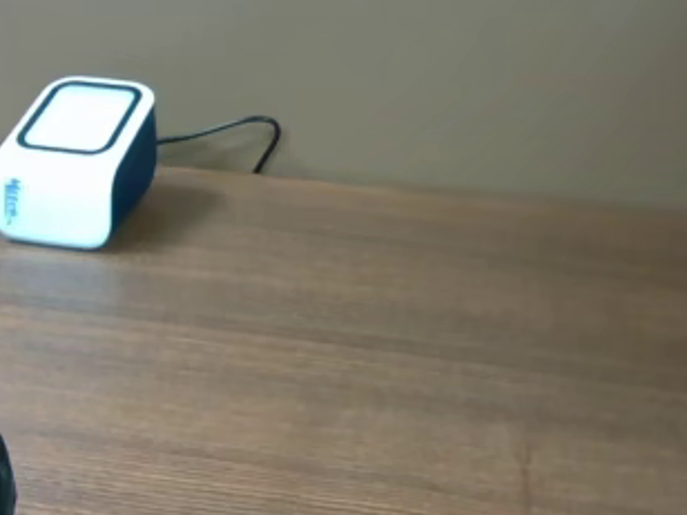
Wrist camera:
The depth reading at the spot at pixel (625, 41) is 572 mm.
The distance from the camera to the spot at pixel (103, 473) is 343 mm.
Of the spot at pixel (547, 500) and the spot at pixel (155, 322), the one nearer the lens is the spot at pixel (547, 500).
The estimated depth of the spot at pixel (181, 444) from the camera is 363 mm.
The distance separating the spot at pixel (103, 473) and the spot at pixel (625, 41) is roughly 494 mm.
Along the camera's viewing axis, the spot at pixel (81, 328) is 439 mm out.
